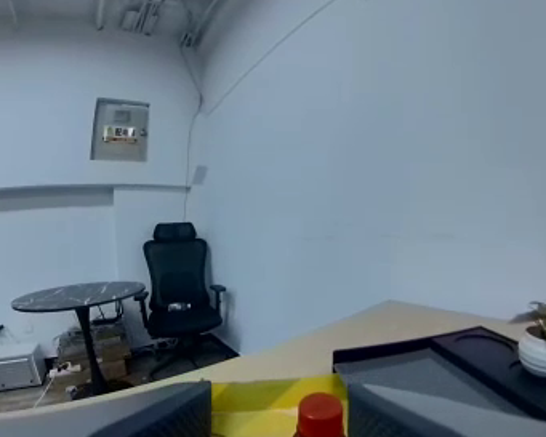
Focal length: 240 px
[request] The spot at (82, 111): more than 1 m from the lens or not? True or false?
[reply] true
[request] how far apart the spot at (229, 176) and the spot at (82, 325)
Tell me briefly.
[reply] Somewhere around 1.40 m.
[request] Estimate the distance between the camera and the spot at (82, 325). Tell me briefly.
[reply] Roughly 1.15 m.
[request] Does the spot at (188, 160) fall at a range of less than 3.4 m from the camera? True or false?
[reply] true
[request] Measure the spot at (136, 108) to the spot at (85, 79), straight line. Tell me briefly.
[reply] The distance is about 0.55 m.
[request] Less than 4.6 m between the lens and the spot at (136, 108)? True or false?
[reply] true
